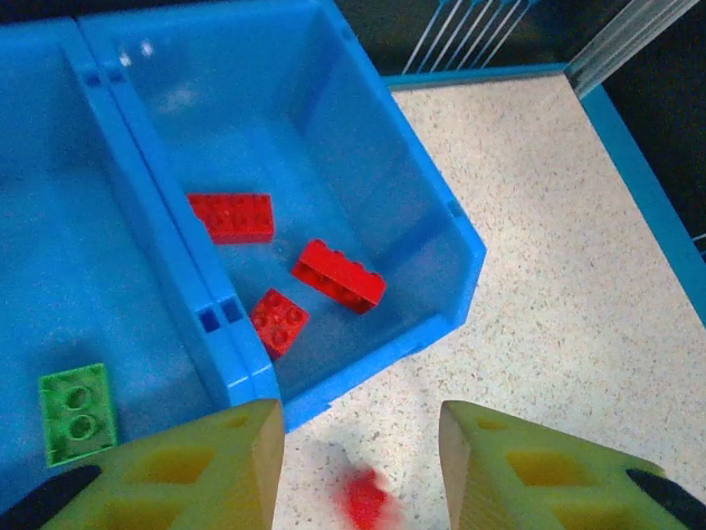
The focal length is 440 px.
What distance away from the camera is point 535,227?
43.1 centimetres

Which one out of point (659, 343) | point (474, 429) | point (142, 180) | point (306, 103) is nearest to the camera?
point (474, 429)

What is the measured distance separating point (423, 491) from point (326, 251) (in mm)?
186

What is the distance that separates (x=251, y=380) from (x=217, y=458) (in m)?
0.13

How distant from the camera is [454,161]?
16.73 inches

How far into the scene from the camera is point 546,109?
1.642 ft

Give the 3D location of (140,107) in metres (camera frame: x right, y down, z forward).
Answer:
(-0.106, -0.079, 0.216)

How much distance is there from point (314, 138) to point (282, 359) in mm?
175

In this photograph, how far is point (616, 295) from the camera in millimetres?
436

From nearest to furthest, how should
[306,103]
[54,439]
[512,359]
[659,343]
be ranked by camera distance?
[54,439]
[306,103]
[512,359]
[659,343]

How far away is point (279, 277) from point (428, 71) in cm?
29.6

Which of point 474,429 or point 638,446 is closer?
point 474,429

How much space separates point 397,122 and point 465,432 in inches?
8.92

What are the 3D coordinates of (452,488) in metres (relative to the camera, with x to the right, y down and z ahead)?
(0.019, 0.042, 0.082)

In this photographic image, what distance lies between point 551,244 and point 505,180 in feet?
0.26

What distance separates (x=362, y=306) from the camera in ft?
1.07

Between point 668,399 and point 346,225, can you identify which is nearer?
point 346,225

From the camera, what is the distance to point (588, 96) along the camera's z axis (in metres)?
0.55

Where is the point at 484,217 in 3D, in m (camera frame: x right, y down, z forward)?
(0.125, -0.045, 0.414)

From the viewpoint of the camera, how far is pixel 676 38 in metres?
0.48

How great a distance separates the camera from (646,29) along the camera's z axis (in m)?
0.49

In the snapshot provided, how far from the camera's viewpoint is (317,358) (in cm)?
31.4

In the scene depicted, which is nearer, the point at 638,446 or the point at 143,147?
the point at 143,147
